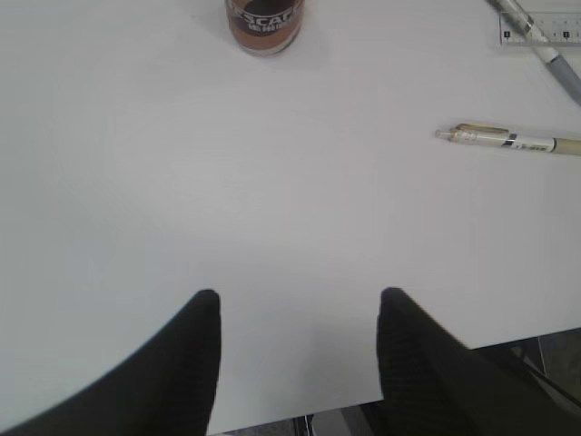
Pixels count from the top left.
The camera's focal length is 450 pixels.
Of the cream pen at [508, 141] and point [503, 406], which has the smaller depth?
The closer one is point [503, 406].
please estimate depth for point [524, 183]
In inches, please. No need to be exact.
Roughly 15 inches.
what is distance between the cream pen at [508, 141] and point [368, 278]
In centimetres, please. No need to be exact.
approx 16 centimetres
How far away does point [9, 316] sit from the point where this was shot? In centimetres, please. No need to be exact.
Around 34 centimetres.
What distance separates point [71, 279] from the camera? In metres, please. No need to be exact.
Estimated at 0.35 metres.
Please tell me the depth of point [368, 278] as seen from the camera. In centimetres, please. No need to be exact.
Around 36 centimetres.
